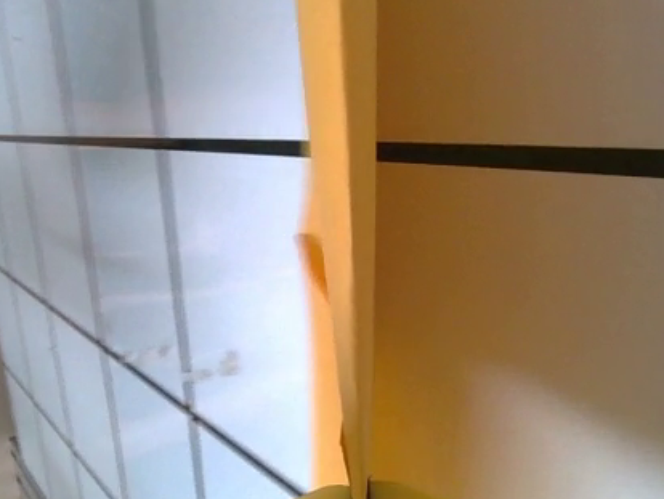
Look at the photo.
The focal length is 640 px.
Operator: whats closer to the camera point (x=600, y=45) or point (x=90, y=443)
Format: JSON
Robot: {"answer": "point (x=600, y=45)"}
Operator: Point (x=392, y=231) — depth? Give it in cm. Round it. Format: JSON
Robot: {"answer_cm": 13}
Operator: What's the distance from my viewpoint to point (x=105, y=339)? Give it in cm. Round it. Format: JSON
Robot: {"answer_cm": 31}
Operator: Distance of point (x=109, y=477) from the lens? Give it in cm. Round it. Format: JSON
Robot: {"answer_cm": 35}
